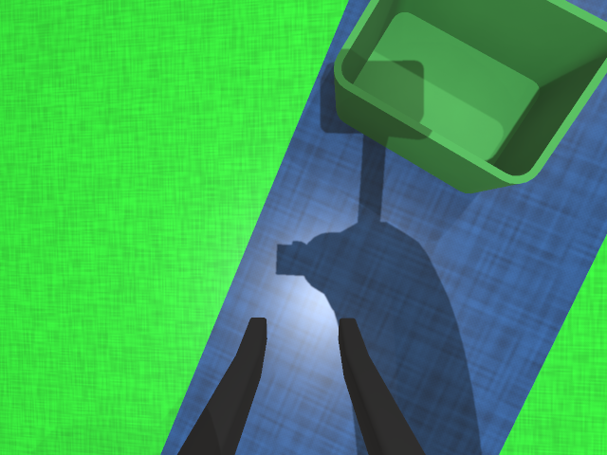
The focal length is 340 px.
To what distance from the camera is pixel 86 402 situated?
0.292m

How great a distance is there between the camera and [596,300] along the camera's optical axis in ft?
0.801

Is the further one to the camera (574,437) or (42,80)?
(42,80)

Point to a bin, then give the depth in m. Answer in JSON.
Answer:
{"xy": [470, 83], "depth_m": 0.247}

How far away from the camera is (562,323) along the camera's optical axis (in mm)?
246

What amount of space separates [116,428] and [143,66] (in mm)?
304

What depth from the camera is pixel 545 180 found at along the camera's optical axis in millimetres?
245

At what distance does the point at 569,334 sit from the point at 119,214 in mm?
358

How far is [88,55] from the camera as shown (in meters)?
0.285

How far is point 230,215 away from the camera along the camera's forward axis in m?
0.274

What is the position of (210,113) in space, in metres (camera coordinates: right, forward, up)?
(-0.075, 0.274, 0.092)

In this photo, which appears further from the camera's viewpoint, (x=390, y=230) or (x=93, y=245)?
(x=93, y=245)

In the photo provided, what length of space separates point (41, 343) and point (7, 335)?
0.033m

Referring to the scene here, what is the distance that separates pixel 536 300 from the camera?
248 millimetres

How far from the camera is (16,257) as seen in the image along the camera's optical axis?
296 millimetres

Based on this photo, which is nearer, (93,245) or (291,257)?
(291,257)

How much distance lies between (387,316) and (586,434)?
16.4 centimetres

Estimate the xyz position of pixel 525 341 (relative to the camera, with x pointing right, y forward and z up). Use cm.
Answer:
(16.2, 24.9, -8.3)
